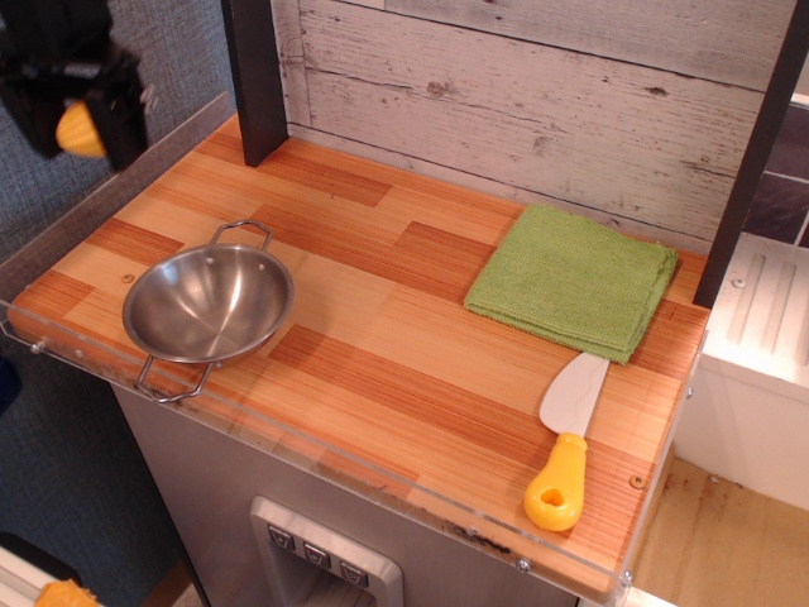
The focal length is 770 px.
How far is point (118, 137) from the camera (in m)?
0.39
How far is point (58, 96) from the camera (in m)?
0.40
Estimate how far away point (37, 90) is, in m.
0.40
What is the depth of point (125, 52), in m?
0.37
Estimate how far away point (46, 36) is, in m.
0.36
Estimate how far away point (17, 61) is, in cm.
39.9
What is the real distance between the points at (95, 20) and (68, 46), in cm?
2.2
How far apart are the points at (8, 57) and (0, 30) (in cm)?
1.3
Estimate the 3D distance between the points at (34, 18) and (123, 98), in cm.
5.1
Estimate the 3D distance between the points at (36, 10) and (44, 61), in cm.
2.6
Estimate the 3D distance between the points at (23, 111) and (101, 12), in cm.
6.9
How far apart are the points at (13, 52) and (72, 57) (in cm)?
3.5
